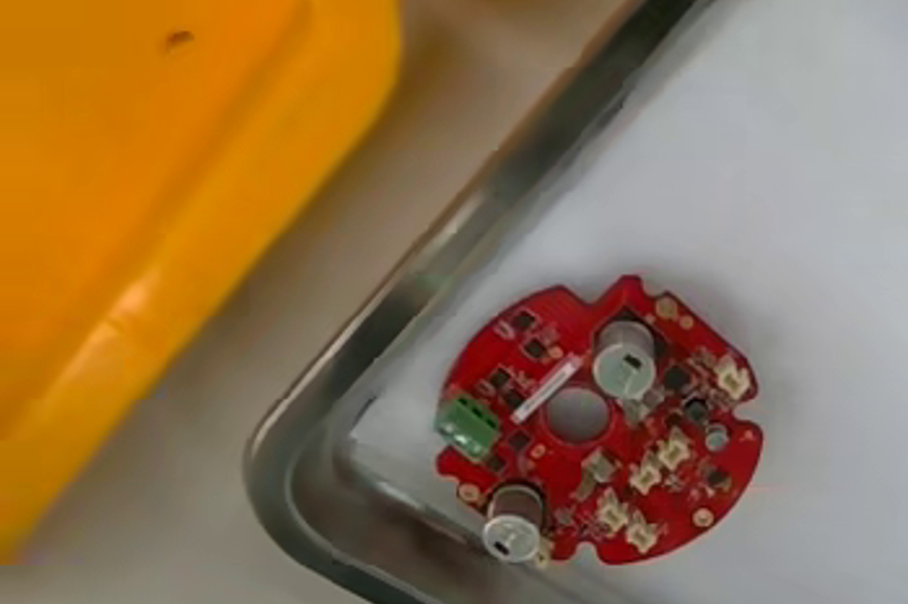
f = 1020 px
gripper opening for the red circuit board ... 91 millimeters.
the red circuit board z distance from camera ... 291 millimeters.
